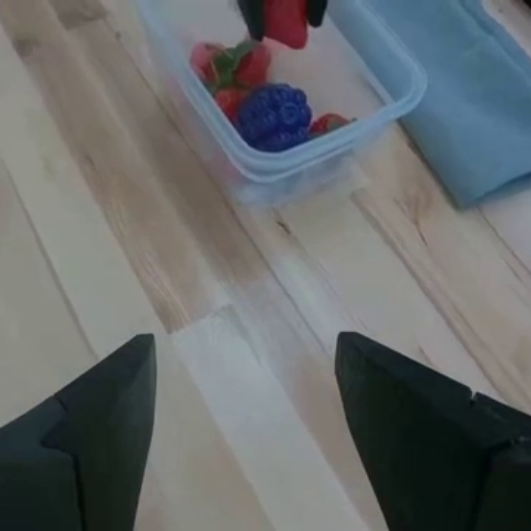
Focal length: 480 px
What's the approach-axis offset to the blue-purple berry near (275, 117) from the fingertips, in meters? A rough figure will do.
0.22 meters
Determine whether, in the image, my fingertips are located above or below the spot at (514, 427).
above
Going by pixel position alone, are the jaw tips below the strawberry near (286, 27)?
yes
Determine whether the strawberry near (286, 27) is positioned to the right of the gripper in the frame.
yes
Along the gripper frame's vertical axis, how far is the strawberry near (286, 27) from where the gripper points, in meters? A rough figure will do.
up by 0.09 meters
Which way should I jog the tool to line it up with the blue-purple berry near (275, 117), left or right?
right
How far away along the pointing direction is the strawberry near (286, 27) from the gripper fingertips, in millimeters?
201 millimeters
